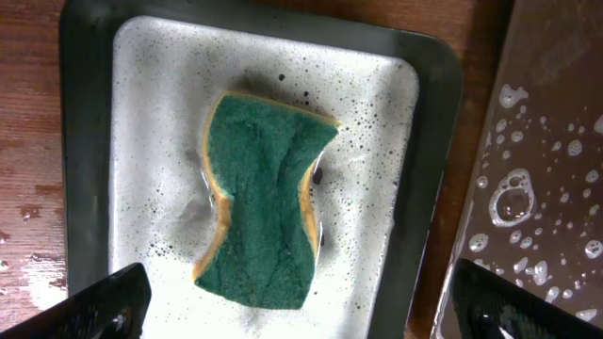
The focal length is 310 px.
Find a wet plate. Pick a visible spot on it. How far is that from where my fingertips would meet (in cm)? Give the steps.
Where the fingertips would meet: pixel (300, 278), depth ≈ 9.5 cm
Wet plate: pixel (181, 61), depth ≈ 16.9 cm
Forward = object depth - fingertip depth = 16.9 - 9.5 = 7.4 cm
Right of the fingertips ≈ -6.7 cm
Down from the fingertips ≈ -9.4 cm
Total distance = √(forward² + right² + down²) = √(7.4² + (-6.7)² + (-9.4)²) = 13.7 cm
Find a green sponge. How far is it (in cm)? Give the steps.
Pixel: (267, 137)
Edge pixels: (242, 304), (275, 102)
Size in pixels = √((275 - 242)² + (304 - 102)²) = 205 px
Real size ≈ 11.0 cm
Depth = focal length × real size / size in pixels = 310 × 11.0 / 205 = 16.6 cm
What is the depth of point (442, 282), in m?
0.230
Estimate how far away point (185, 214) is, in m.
0.186
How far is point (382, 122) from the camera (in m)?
0.192
